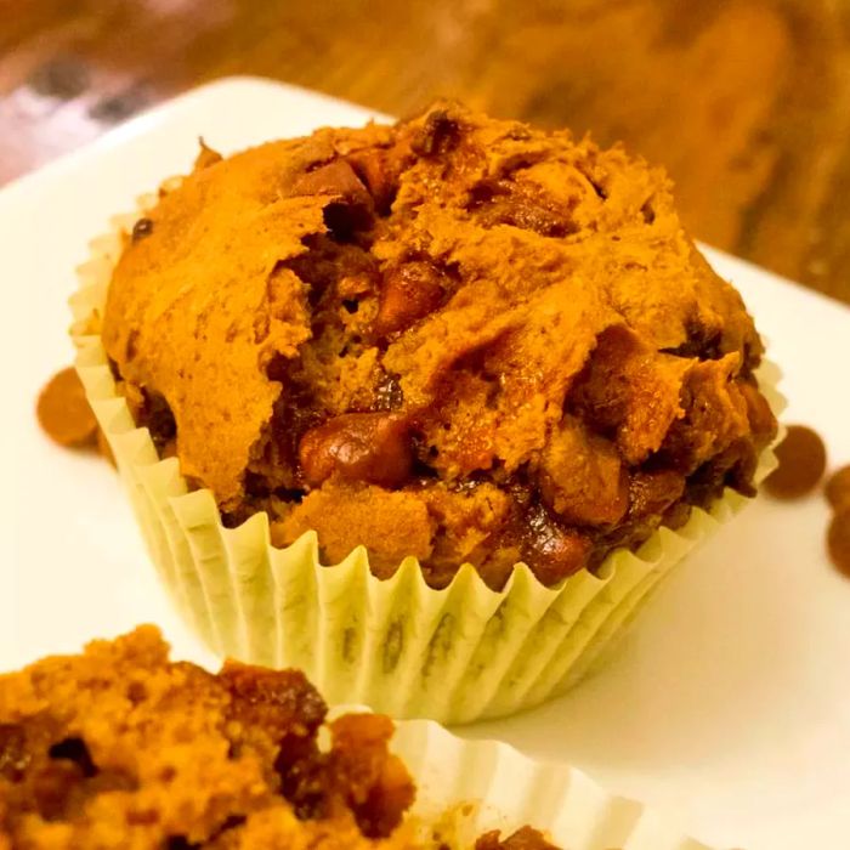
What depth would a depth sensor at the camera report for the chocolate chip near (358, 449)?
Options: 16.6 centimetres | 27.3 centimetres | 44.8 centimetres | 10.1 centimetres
16.6 centimetres
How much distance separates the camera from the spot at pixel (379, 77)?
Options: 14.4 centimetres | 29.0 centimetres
29.0 centimetres
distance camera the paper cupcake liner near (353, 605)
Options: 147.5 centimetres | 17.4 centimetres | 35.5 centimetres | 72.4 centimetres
17.4 centimetres
